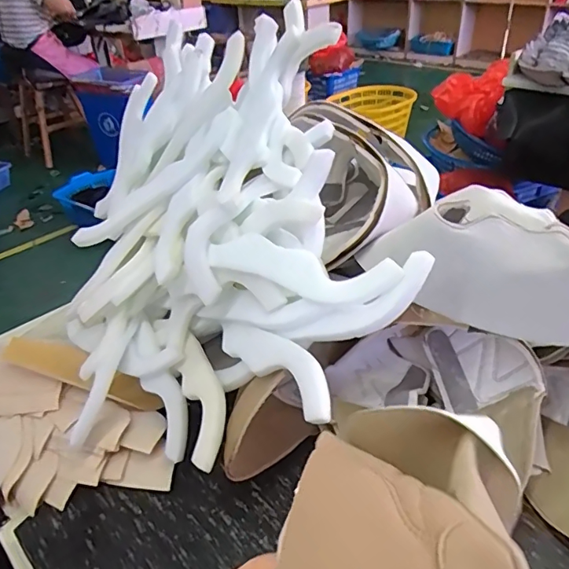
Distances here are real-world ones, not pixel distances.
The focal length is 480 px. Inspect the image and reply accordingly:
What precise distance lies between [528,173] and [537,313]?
126.6 centimetres

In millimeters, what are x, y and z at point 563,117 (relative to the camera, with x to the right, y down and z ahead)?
(747, -447, 1285)

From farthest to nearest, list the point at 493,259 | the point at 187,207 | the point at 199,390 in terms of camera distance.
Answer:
the point at 187,207 → the point at 199,390 → the point at 493,259

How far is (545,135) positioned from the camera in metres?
1.332

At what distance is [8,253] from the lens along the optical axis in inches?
84.49

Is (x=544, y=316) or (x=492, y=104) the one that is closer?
(x=544, y=316)

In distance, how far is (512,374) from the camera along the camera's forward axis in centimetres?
38.6

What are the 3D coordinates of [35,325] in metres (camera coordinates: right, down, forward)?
(-0.301, 0.050, 0.581)

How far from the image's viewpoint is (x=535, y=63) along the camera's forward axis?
4.340ft

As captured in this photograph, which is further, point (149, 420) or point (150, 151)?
point (150, 151)

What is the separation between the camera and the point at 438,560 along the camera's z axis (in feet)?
0.510

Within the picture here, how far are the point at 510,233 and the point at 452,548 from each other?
231mm

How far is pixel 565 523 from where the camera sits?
350 millimetres

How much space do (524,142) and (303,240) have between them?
49.72 inches

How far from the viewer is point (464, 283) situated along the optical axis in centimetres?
33.7

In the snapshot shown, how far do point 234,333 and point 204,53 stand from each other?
28.1cm

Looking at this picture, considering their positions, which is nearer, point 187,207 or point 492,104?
point 187,207

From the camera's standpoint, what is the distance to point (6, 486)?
0.389 m

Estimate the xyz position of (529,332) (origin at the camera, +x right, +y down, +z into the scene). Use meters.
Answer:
(0.175, 0.035, 0.344)

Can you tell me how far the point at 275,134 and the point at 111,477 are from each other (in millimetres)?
314

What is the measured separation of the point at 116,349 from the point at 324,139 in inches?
9.94

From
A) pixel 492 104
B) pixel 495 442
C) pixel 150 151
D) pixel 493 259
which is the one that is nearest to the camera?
pixel 495 442

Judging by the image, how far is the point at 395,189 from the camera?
0.386m
